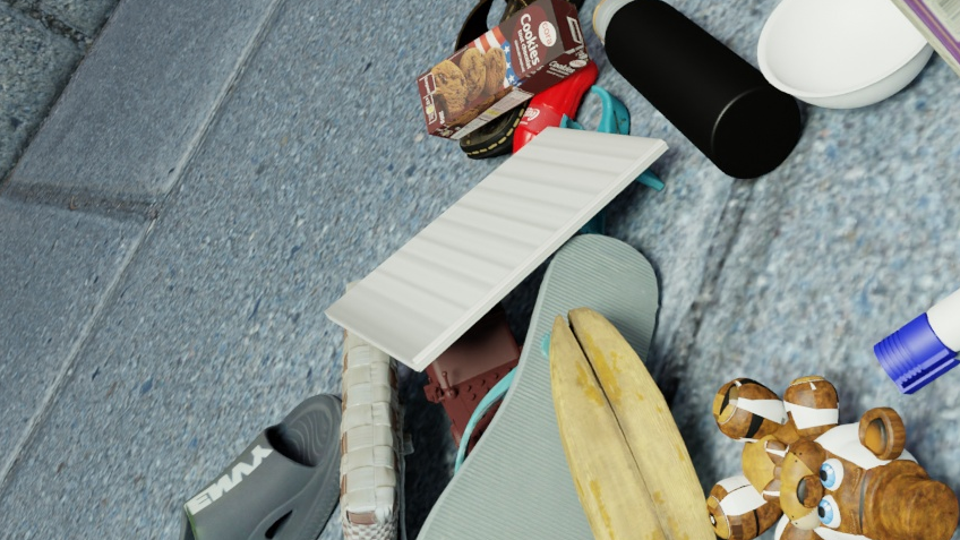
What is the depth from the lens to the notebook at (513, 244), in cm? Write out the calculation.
Edges: (368, 344), (602, 134)
Physical size across the view ~ 20.4 cm
Size in the image = sqrt((602 - 368)**2 + (344 - 134)**2) = 314 px
Focal length ~ 1040 px
Depth = focal length * physical size / size in the image = 1040 * 20.4 / 314 = 67.6 cm
